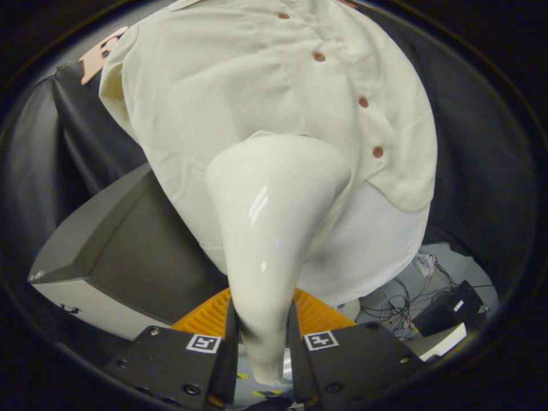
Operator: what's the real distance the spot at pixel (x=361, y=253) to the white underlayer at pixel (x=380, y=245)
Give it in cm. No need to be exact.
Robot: 4 cm
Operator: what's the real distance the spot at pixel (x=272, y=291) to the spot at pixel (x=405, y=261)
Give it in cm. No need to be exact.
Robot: 35 cm
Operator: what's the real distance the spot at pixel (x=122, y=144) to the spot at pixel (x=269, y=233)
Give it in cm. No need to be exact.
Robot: 55 cm
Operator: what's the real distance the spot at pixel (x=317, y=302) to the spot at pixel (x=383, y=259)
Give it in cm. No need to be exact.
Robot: 23 cm
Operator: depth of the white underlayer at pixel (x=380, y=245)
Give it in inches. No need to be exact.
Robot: 10 in
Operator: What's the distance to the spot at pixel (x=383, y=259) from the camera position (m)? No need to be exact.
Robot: 0.27 m
